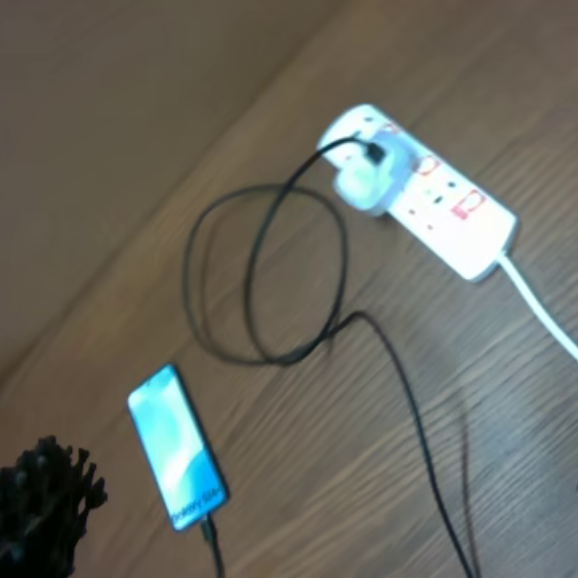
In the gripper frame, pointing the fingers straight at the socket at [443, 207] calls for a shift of 7.9 cm right and 5.3 cm down.
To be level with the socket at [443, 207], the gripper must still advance 36.2 cm.
